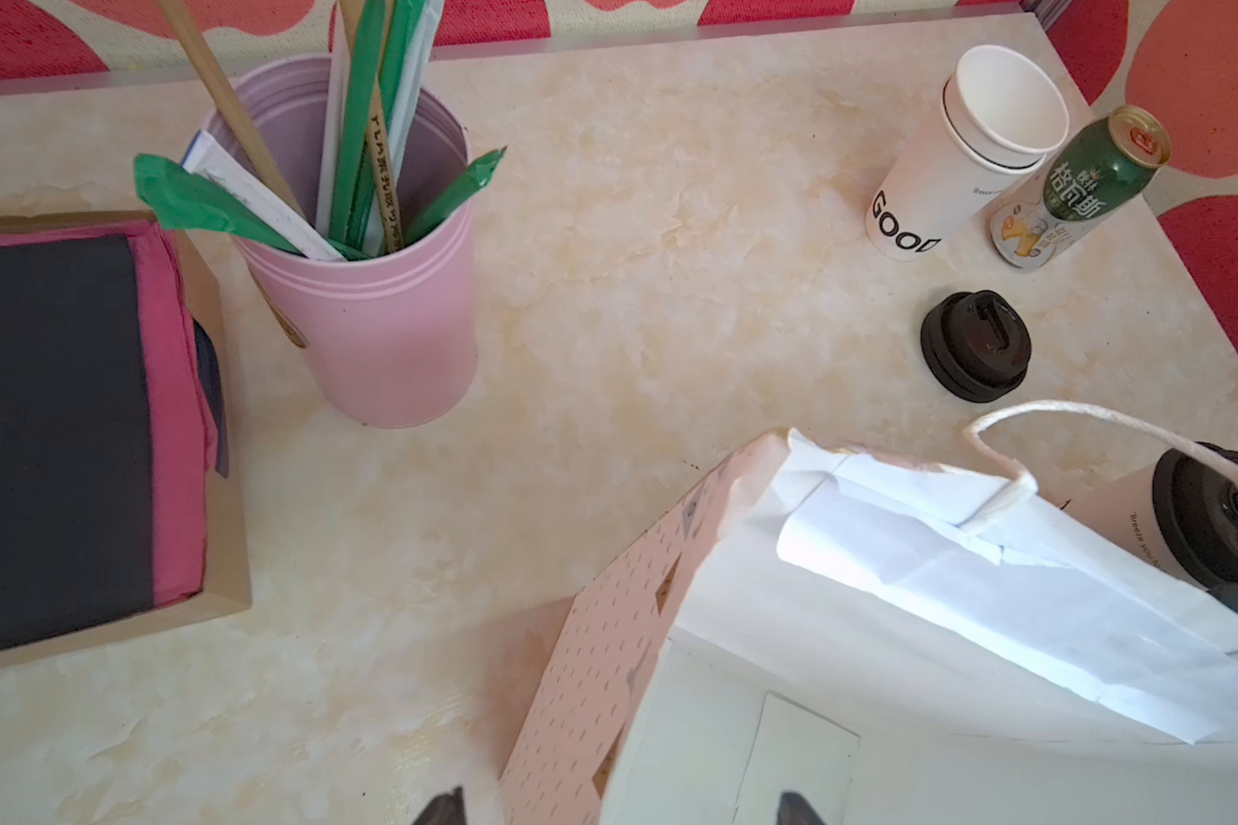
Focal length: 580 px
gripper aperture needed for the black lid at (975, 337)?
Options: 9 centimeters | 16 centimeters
9 centimeters
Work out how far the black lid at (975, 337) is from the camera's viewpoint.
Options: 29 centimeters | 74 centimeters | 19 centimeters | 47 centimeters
47 centimeters
